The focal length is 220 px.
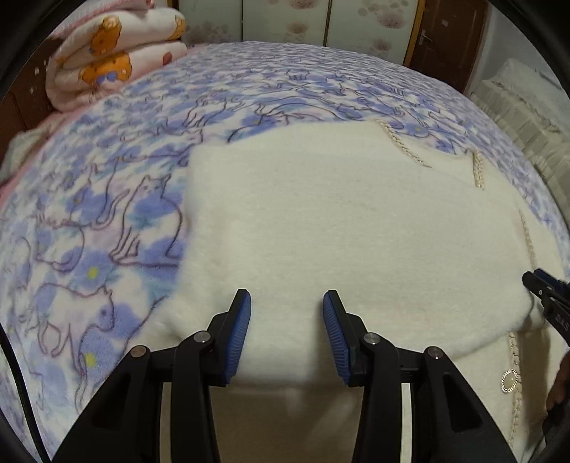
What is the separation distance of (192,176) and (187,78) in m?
0.43

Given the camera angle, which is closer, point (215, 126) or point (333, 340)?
point (333, 340)

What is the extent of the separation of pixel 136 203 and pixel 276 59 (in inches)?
26.81

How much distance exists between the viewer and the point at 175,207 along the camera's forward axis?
170 millimetres

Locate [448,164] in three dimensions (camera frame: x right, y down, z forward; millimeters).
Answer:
(212, -100, 211)

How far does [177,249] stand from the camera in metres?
0.15

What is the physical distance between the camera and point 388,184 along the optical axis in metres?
0.17

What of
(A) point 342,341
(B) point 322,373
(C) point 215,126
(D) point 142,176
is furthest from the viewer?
(C) point 215,126

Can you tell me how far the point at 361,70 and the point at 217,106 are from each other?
552mm

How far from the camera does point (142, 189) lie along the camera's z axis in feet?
0.58

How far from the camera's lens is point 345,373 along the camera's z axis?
0.07 metres

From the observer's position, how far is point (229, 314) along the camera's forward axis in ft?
0.30

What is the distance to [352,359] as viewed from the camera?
0.07m

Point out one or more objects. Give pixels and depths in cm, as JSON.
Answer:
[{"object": "cat-print blanket", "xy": [107, 214], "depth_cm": 15.7}, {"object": "folded cream sweater", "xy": [342, 228], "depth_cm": 14.2}]

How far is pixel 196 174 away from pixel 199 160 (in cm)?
1.9

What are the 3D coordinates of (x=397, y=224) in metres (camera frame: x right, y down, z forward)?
(0.083, -0.012, 0.145)

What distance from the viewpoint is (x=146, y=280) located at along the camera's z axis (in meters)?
0.13

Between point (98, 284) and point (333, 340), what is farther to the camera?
point (98, 284)
